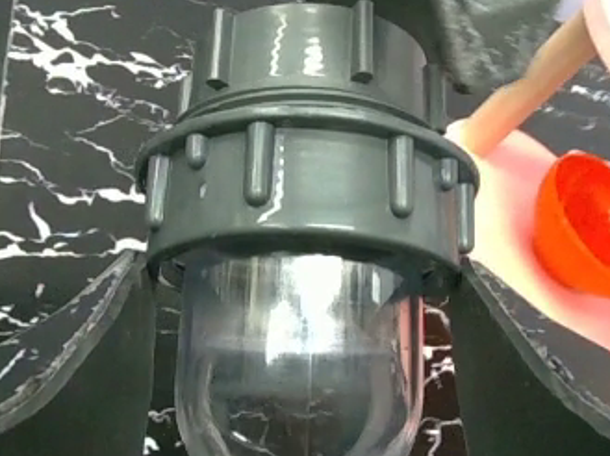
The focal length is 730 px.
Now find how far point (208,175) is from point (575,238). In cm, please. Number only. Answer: 38.7
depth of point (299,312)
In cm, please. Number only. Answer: 12.4
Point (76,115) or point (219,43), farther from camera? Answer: point (76,115)
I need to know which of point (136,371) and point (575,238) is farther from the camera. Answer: point (575,238)
